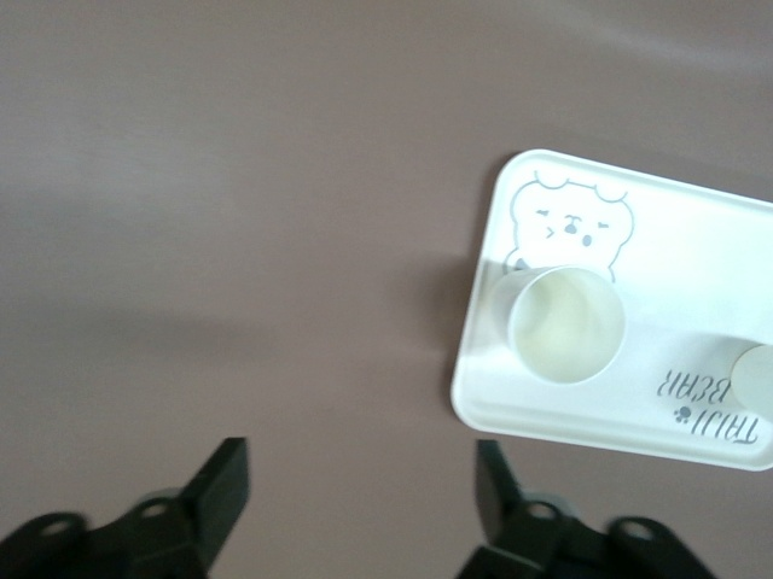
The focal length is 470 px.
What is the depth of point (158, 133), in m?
0.330
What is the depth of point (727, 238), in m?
0.380
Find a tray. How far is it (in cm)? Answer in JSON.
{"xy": [530, 409], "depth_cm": 37.8}
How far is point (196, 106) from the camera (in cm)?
33.0
